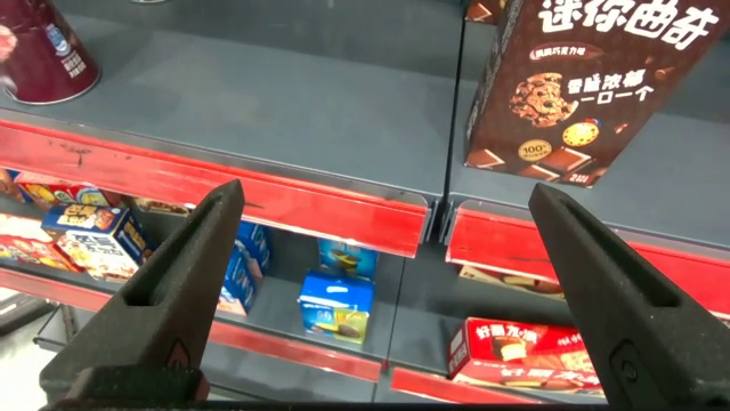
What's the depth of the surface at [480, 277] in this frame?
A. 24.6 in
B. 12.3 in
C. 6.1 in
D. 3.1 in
A
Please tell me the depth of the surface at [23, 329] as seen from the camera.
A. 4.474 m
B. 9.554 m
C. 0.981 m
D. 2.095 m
C
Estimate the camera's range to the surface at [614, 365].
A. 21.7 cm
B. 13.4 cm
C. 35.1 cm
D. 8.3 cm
D
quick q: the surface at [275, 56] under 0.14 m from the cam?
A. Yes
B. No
B
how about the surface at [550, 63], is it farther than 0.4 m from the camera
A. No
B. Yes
A
